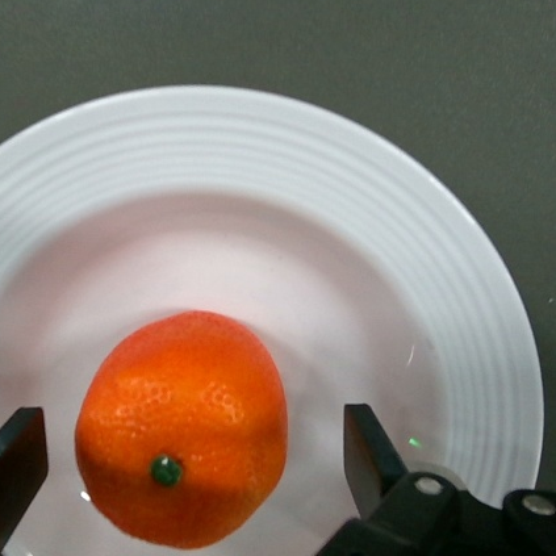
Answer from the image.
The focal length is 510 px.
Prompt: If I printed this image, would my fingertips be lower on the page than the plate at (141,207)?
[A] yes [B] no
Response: [A] yes

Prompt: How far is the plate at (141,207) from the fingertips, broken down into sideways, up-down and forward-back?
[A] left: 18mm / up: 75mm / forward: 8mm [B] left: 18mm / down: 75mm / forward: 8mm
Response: [A] left: 18mm / up: 75mm / forward: 8mm

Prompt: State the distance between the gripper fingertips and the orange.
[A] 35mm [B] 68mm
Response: [A] 35mm

